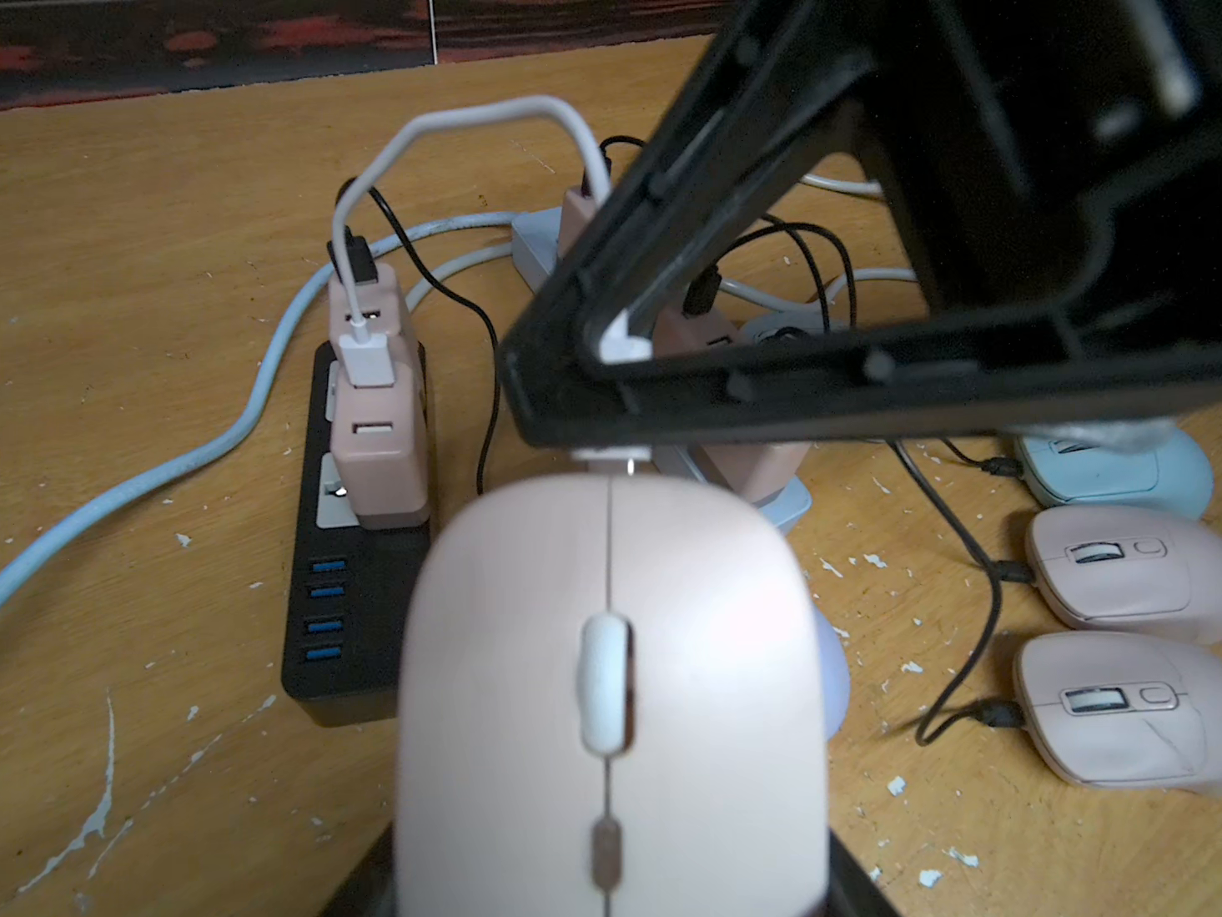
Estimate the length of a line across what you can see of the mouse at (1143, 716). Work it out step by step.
Actual size ≈ 5.8 cm
Edges: (1138, 787), (1149, 635)
Apparent size = √((1149 − 1138)² + (787 − 635)²) = 152 px
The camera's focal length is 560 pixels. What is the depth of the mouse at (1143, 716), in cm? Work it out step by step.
Depth = focal length × actual size / apparent size = 560 × 5.8 / 152 = 21.4 cm
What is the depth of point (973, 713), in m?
0.232
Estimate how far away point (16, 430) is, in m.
0.247
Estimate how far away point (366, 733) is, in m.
0.205
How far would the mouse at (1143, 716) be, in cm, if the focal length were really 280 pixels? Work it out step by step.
Depth = focal length × actual size / apparent size = 280 × 5.8 / 152 = 10.7 cm
